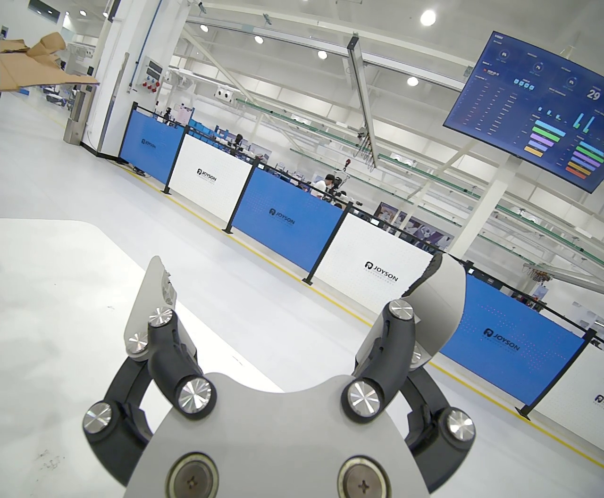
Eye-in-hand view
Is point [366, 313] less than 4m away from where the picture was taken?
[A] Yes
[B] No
[A]
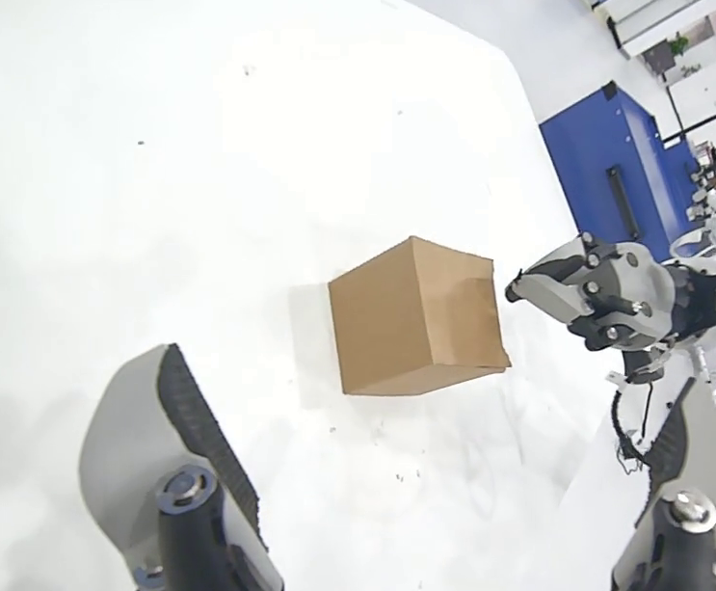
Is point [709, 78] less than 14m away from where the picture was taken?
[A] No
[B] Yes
[B]
